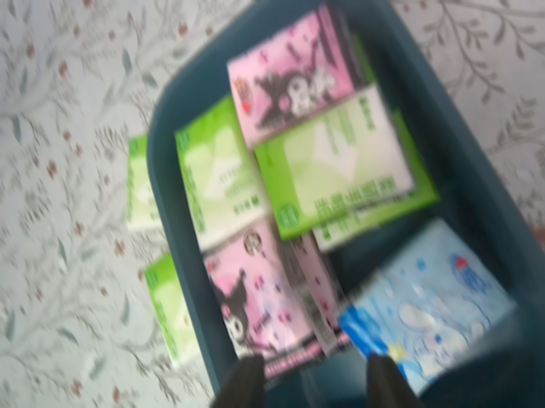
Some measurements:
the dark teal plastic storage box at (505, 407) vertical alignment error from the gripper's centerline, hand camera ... down: 74 mm
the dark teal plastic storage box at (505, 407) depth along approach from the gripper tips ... 37 mm
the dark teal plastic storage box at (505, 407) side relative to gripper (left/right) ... right
